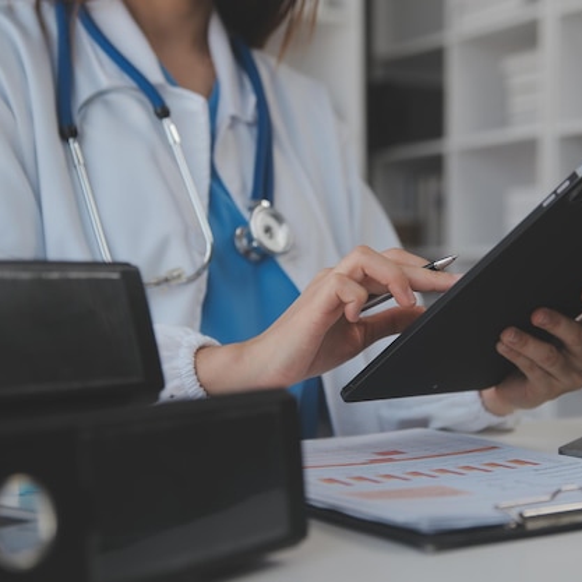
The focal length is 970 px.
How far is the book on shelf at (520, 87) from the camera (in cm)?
313.3
